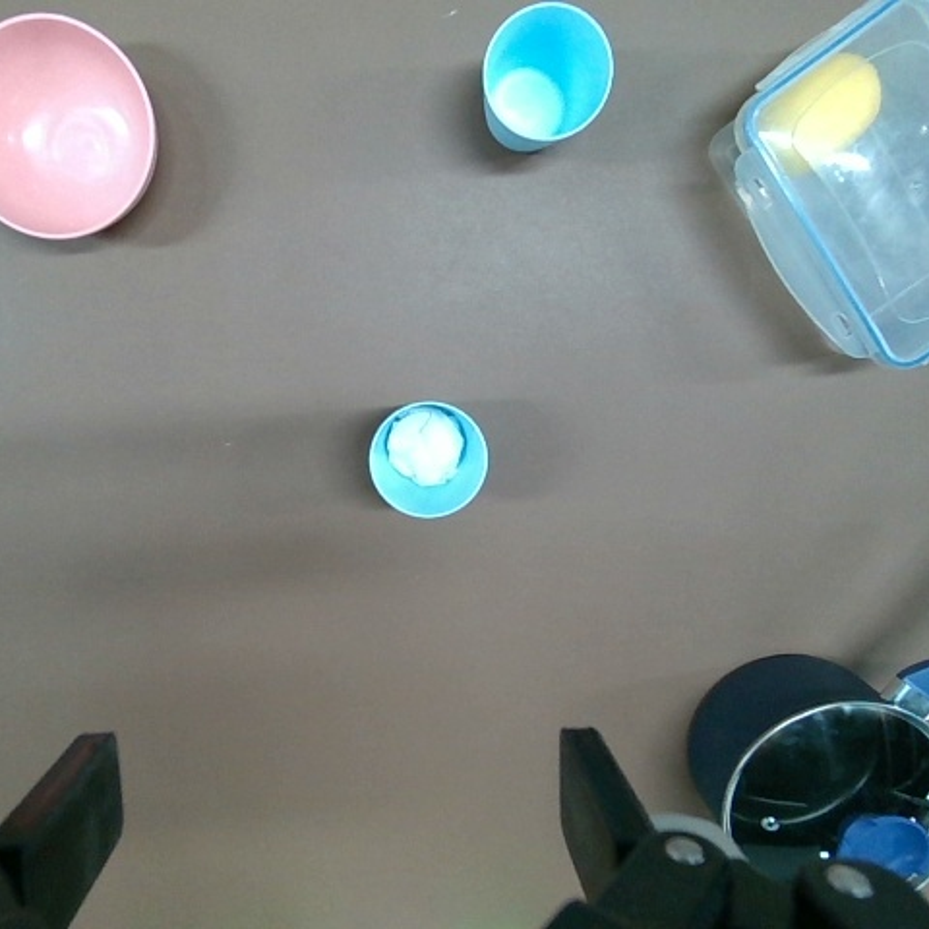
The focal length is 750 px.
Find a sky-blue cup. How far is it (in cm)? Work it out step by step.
Pixel: (548, 68)
Edges: (482, 77), (612, 77)
Size in pixels = 612 - 482 = 130 px
Physical size ≈ 8.3 cm
Depth = focal length * physical size / size in pixels = 750 * 8.3 / 130 = 47.9 cm
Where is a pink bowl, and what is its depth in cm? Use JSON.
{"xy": [49, 117], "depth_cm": 51.1}
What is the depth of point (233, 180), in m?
0.527
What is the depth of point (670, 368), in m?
0.547
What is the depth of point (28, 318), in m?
0.548
